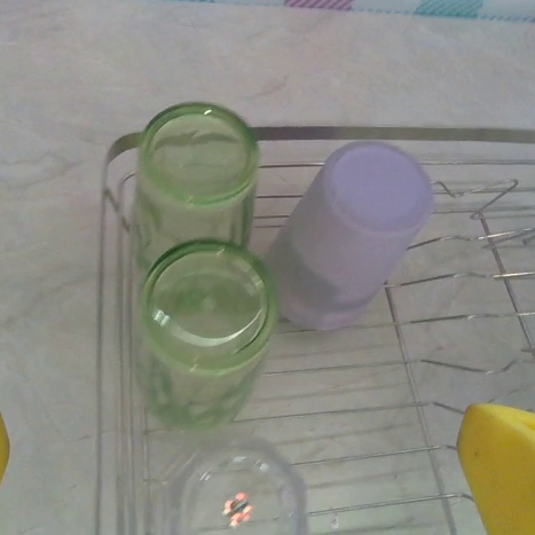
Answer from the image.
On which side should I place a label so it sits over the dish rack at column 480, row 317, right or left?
right
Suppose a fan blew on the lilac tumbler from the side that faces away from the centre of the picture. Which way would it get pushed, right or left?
left
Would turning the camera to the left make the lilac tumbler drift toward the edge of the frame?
yes
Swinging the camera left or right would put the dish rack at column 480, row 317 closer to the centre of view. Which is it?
right
